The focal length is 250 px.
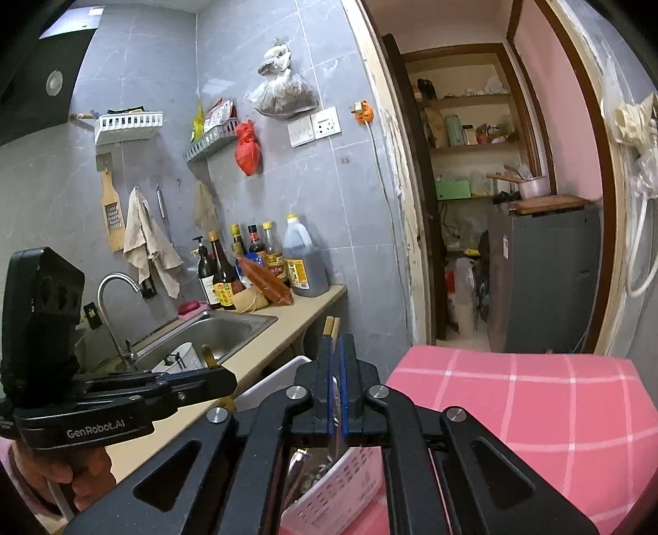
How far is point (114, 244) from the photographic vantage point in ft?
1.96

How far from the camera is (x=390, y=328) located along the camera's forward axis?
0.79 meters

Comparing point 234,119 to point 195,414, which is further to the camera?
point 234,119

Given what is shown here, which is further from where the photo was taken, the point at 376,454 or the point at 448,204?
the point at 448,204

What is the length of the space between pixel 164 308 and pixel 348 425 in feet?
3.05

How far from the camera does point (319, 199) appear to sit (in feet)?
2.45

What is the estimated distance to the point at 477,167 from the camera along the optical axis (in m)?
1.53

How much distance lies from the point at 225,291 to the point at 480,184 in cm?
174.7

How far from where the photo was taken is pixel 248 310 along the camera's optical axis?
2.432 feet

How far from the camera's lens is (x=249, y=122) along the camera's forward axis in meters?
0.73

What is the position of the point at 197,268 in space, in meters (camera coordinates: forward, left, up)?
(0.847, 0.490, 0.035)

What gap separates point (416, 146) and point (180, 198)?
1.25 m

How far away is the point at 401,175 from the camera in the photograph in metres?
0.62

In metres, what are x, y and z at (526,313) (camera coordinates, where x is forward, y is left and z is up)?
(0.857, -0.856, -0.155)

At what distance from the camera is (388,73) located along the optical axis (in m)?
0.54

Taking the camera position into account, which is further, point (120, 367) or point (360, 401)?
point (120, 367)

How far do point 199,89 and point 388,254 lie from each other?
3.603 feet

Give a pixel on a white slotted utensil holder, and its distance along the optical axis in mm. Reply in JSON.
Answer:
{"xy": [337, 486], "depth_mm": 135}
